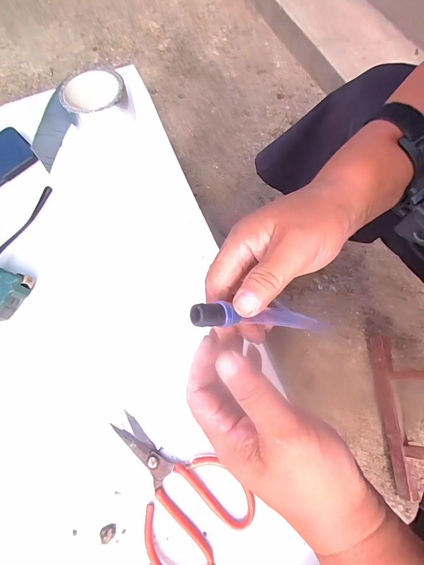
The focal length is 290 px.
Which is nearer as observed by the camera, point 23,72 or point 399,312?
point 399,312

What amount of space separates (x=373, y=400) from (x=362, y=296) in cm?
23.8

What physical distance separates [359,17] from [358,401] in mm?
1191

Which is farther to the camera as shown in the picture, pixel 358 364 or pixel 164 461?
pixel 358 364

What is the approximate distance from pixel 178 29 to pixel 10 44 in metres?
0.63

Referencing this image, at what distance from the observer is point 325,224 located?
0.20 m

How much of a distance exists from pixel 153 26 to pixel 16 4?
1.921 feet

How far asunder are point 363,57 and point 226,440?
1.19 m

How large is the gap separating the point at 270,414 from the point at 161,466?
182mm

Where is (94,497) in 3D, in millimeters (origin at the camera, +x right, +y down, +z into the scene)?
(-115, 211, 286)

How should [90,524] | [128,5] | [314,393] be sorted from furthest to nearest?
[128,5]
[314,393]
[90,524]

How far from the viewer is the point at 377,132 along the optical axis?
0.23 m

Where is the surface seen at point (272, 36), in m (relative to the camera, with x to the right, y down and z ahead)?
(0.216, -0.877, 1.038)

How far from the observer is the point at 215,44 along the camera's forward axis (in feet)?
3.44

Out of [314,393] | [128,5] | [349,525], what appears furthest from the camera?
[128,5]

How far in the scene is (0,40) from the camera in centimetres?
110.6

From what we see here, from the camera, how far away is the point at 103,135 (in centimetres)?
45.6

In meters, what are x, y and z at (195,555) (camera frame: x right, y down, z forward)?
(-0.015, 0.252, 0.269)

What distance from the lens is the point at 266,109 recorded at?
94.0 cm

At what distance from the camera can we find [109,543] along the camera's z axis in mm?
273

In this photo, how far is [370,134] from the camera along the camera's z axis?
23.5 cm

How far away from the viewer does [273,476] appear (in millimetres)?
162

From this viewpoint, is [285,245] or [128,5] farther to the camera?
[128,5]
